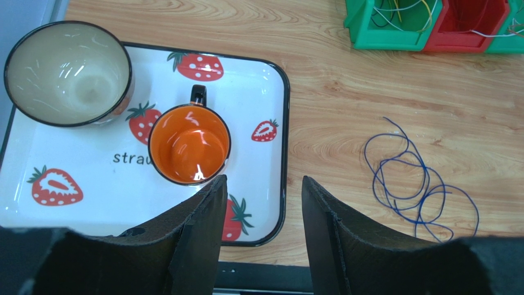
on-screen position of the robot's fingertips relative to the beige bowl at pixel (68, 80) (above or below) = below
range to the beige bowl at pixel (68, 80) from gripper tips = 331 millimeters
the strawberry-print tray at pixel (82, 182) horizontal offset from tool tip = left by 236 millimeters
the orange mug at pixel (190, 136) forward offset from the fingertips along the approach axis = 164 millimeters
